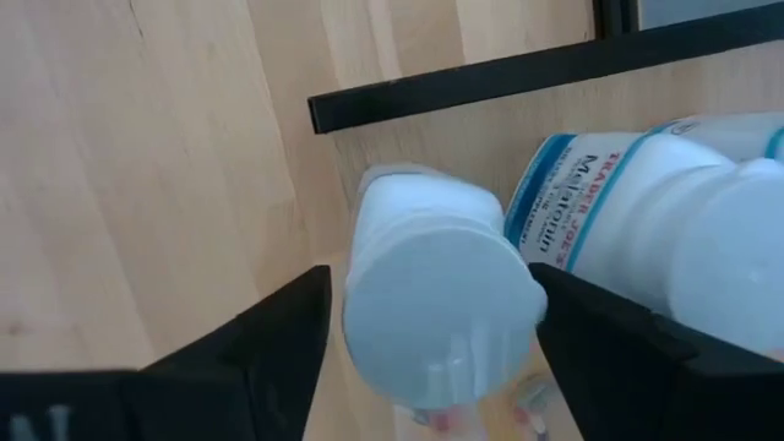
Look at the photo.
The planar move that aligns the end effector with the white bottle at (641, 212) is 45 millimeters to the right and 26 millimeters up.
